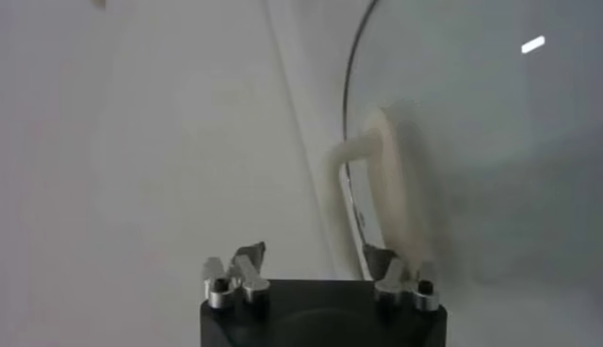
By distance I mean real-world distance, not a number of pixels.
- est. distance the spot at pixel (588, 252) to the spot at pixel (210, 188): 49cm
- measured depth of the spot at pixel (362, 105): 29cm
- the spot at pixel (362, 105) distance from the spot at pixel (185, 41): 41cm
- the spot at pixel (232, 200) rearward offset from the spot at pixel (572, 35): 42cm
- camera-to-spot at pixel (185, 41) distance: 54cm
